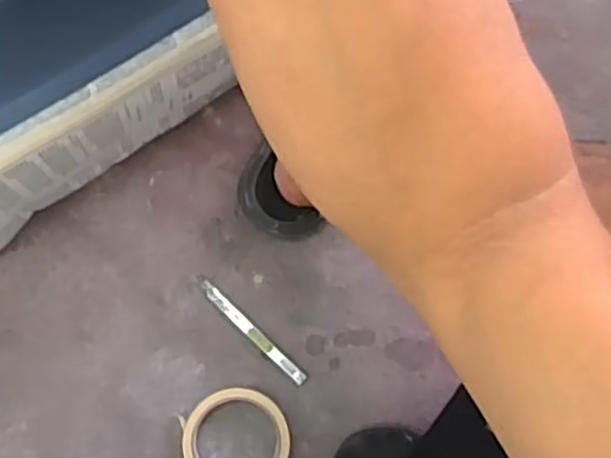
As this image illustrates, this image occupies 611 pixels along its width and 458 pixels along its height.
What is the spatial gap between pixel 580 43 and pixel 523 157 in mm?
608

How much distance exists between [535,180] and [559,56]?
0.598 m

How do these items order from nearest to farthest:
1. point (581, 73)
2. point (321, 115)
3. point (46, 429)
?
point (321, 115) < point (46, 429) < point (581, 73)

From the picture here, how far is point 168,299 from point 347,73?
0.501 m

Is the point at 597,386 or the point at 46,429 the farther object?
the point at 46,429

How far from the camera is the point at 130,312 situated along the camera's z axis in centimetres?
69.5

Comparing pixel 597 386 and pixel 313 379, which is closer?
pixel 597 386

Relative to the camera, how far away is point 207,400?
2.211 ft

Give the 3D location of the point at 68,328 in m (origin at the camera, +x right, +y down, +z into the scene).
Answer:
(-0.223, 0.093, 0.687)

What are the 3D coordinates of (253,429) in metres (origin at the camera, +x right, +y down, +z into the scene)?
(-0.049, 0.189, 0.688)

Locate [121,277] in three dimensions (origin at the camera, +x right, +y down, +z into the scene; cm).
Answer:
(-17.6, 4.6, 69.9)

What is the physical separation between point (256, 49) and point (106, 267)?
0.501 m

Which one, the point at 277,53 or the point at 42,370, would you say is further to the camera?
the point at 42,370

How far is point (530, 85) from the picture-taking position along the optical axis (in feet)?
0.843

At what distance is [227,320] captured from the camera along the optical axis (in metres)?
0.699

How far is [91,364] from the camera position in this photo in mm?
683

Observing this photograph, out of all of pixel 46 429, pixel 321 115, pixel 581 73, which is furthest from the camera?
pixel 581 73

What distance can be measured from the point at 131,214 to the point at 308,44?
51.3 centimetres

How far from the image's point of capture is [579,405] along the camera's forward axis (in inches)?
8.71

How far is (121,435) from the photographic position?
674 mm

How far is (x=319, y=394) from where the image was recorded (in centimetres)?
69.4

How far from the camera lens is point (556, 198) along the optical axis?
26.1cm

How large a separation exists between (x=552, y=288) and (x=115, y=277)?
52.9cm
